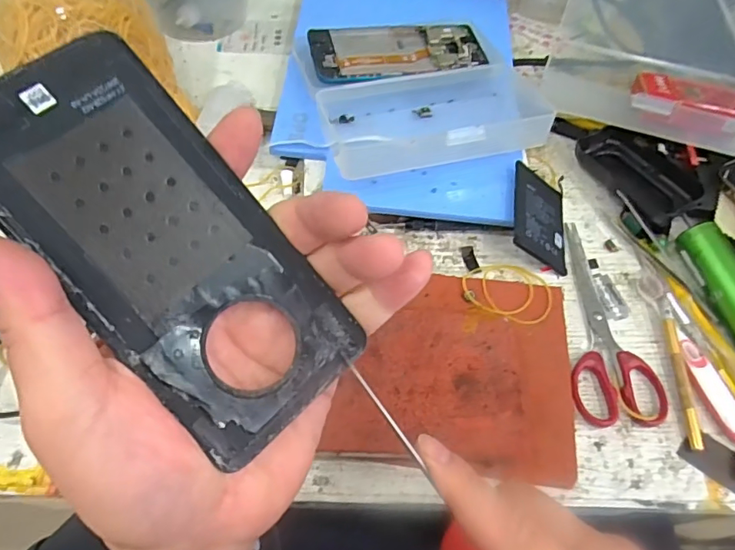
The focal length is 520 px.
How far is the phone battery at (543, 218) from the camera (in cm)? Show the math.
Edges: (517, 161), (564, 275)
Physical span across the view ≈ 10.3 cm
Span in the image = sqrt((564 - 517)^2 + (275 - 161)^2) = 123 px
Depth = focal length * physical span / span in the image = 520 * 10.3 / 123 = 43.5 cm
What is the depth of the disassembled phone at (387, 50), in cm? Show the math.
Edges: (311, 57), (482, 49)
Physical span across the view ≈ 16.0 cm
Span in the image = sqrt((482 - 311)^2 + (57 - 49)^2) = 171 px
Depth = focal length * physical span / span in the image = 520 * 16.0 / 171 = 48.7 cm
